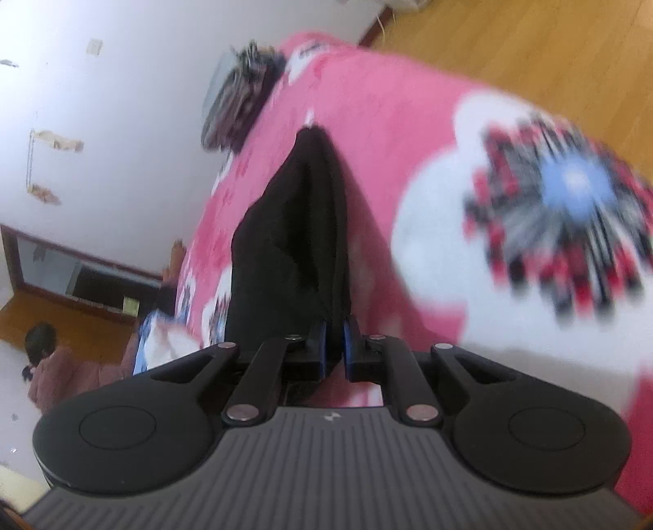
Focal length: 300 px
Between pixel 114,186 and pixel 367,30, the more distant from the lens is pixel 114,186.
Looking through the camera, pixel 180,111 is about 4.6 feet away.
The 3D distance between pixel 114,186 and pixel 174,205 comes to 1.5 feet.
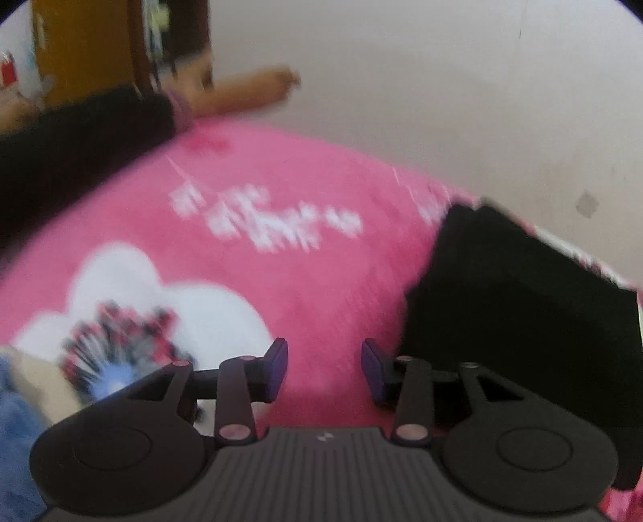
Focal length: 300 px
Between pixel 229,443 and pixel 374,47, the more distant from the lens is pixel 374,47.
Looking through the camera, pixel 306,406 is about 0.5 feet away.
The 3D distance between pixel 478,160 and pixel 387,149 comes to 1.1 feet.
